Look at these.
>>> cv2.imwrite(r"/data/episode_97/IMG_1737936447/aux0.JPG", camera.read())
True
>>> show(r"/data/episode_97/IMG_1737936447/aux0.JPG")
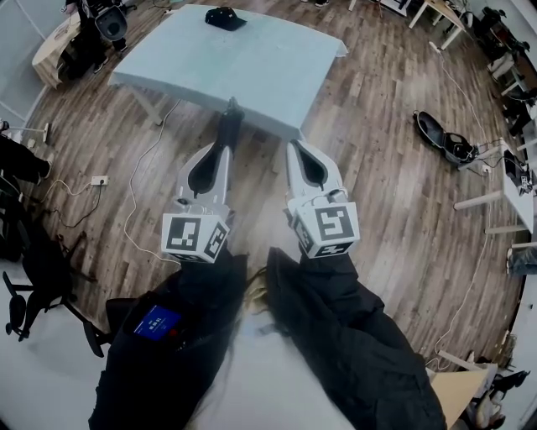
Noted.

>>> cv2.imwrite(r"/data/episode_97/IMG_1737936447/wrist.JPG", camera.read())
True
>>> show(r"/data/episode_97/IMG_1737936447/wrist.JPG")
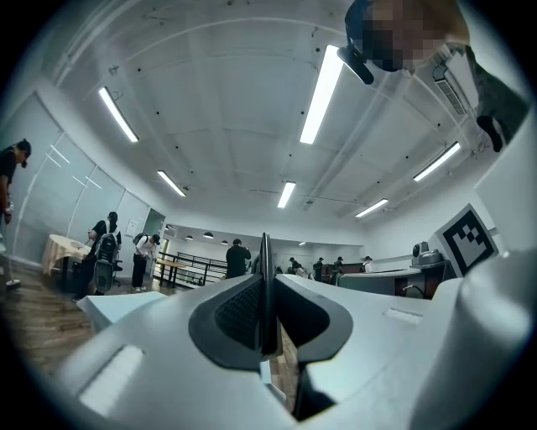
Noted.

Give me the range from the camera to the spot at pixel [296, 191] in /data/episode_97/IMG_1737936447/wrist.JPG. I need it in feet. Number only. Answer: 13.8
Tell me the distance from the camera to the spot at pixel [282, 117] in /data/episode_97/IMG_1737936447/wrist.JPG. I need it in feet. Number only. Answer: 6.6
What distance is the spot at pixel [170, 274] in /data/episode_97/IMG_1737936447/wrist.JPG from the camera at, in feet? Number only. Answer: 10.7
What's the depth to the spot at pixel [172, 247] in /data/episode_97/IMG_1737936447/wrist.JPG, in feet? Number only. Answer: 18.4
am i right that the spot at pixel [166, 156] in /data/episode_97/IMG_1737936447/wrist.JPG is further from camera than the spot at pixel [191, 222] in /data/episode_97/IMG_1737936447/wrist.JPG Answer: no
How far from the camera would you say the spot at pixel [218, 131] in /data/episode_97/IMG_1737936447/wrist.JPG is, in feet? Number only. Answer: 7.8
